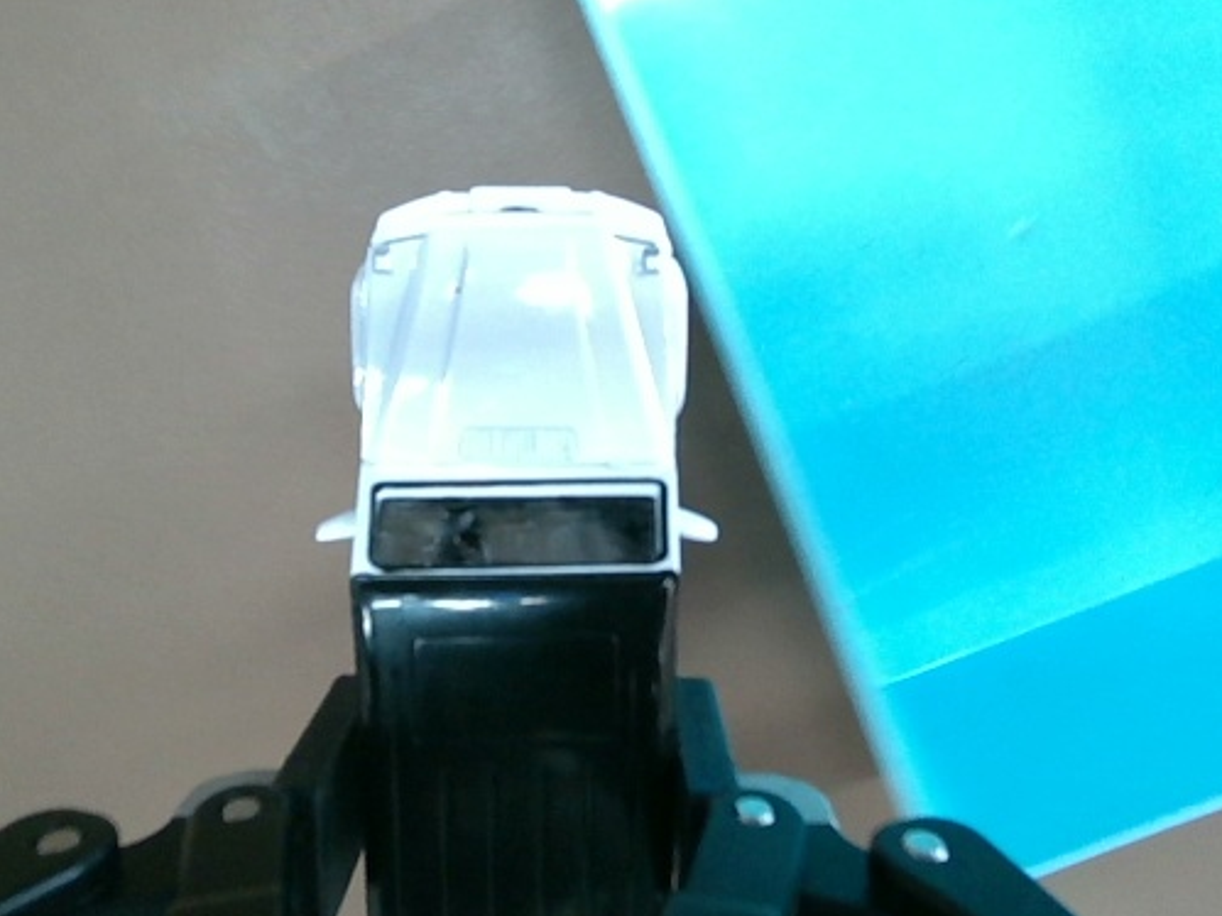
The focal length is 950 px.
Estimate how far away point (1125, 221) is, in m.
0.335
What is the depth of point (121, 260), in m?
0.333
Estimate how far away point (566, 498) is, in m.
0.125
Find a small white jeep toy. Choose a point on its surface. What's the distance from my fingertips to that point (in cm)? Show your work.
Where the fingertips would meet: at (528, 733), depth ≈ 16.4 cm
Small white jeep toy: at (517, 312), depth ≈ 13.8 cm
Ahead = object depth − fingertip depth = 13.8 − 16.4 = -2.6 cm
Right of the fingertips ≈ 0.0 cm
Down from the fingertips ≈ -7.1 cm
Straight-line distance = √(ahead² + right² + down²) = √((-2.6)² + 0.0² + (-7.1)²) = 7.6 cm
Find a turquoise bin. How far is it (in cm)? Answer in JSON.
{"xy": [990, 79], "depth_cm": 32.3}
